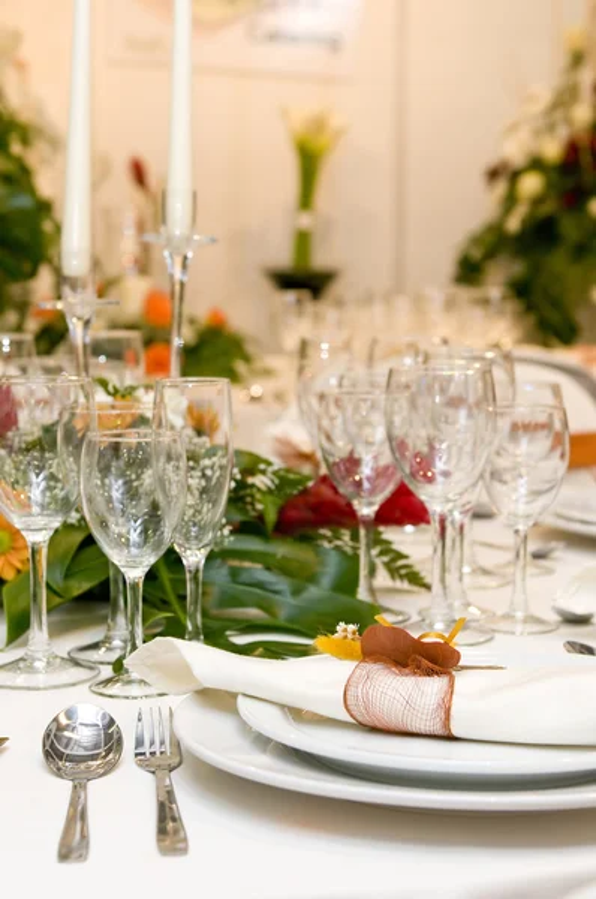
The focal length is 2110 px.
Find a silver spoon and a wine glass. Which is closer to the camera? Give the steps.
Silver spoon: pixel (80, 764), depth: about 113.3 cm
Wine glass: pixel (441, 453), depth: about 140.3 cm
Compare the depths: 113.3 < 140.3
Answer: silver spoon
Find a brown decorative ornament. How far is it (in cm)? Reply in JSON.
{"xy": [406, 649], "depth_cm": 113.2}
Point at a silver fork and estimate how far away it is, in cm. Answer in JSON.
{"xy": [162, 766], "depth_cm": 113.3}
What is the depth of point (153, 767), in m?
1.133
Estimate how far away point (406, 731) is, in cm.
110.3
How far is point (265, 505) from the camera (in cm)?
148.9
